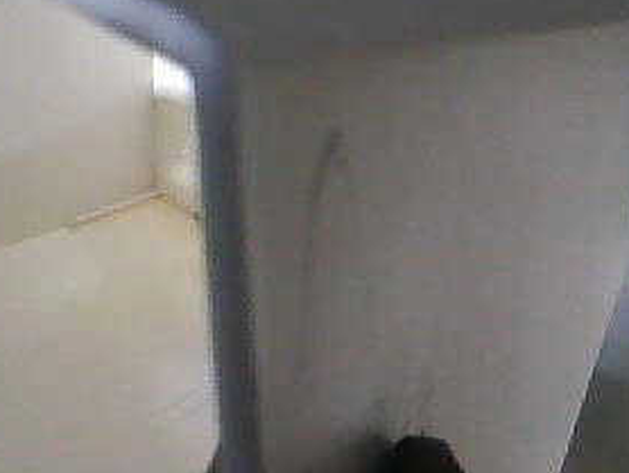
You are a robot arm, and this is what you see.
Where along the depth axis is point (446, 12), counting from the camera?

12 cm

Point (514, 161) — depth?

14 cm

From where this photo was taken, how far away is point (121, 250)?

50 cm

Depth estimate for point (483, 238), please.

14 cm

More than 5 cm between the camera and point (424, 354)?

Yes

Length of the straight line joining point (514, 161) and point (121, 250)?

37 cm

